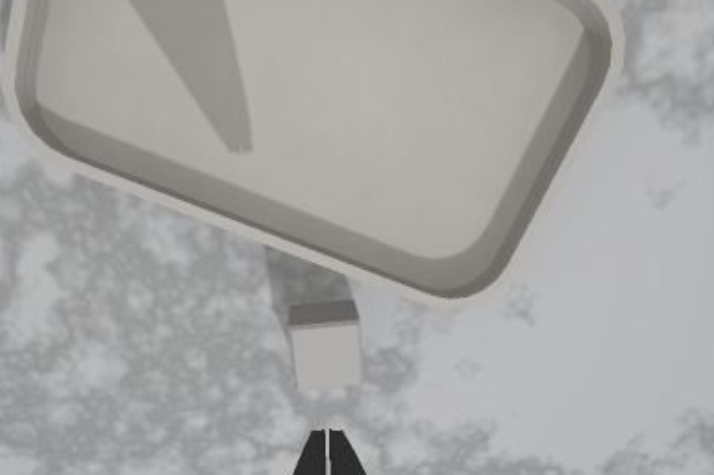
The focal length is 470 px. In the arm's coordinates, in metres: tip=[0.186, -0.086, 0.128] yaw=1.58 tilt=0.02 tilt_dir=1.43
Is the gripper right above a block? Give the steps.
Block: at (326, 344)
Spot straight below the gripper: (321, 362)
Offset right in the picture: about 0.002 m
Offset up in the picture: about 0.006 m
Picture right, in the arm's axes = (cos(yaw), sin(yaw)) = (cos(1.58), sin(1.58)) = (-0.009, 1.000)
Picture up, in the arm's axes = (-sin(yaw), cos(yaw)) = (-1.000, -0.009)
Move = offset right * picture right + offset up * picture up = 0.002 * (-0.009, 1.000) + 0.006 * (-1.000, -0.009) = (-0.006, 0.002) m
Target = tip + move = (0.186, -0.086) + (-0.006, 0.002) = (0.180, -0.084) m
Length of the move = sqrt((-0.006)^2 + 0.002^2) = 0.006 m
Lined up (within 0.02 m)? 0.006 < 0.02, so yes
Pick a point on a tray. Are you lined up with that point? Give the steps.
Tray: at (322, 95)
Spot straight below the gripper: (321, 362)
Offset right in the picture: about 0.004 m
Offset up in the picture: about 0.084 m
Picture right, in the arm's axes = (cos(yaw), sin(yaw)) = (cos(1.58), sin(1.58)) = (-0.009, 1.000)
Picture up, in the arm's axes = (-sin(yaw), cos(yaw)) = (-1.000, -0.009)
Move = offset right * picture right + offset up * picture up = 0.004 * (-0.009, 1.000) + 0.084 * (-1.000, -0.009) = (-0.084, 0.003) m
Target = tip + move = (0.186, -0.086) + (-0.084, 0.003) = (0.102, -0.083) m
Length of the move = sqrt((-0.084)^2 + 0.003^2) = 0.084 m
Lined up (within 0.02 m)? 0.084 >= 0.02, so no
